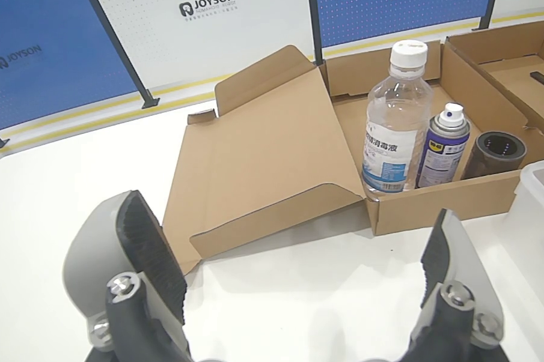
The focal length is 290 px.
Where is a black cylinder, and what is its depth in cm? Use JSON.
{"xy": [498, 152], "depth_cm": 31.8}
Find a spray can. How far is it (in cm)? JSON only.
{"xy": [449, 128], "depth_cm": 29.4}
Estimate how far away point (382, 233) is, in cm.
33.3
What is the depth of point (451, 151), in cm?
30.9
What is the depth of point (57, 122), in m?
2.450
